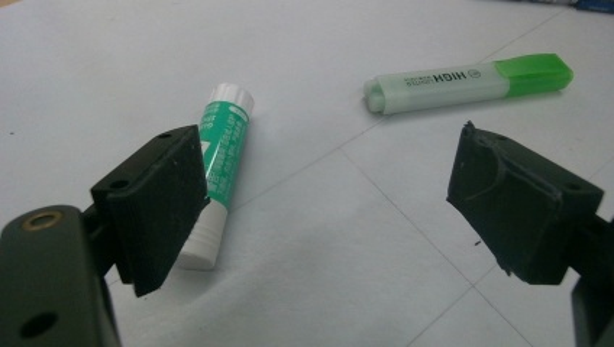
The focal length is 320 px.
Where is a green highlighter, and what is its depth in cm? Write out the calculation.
Location: (533, 74)
Endpoints: (365, 97), (569, 69)
Size in the image = √((569 − 365)² + (97 − 69)²) = 206 px
Physical size ≈ 12.1 cm
Depth = focal length × physical size / size in the image = 320 × 12.1 / 206 = 18.8 cm
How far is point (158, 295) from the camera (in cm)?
13.7
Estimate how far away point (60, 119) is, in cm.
19.6
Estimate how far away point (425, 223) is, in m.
0.150
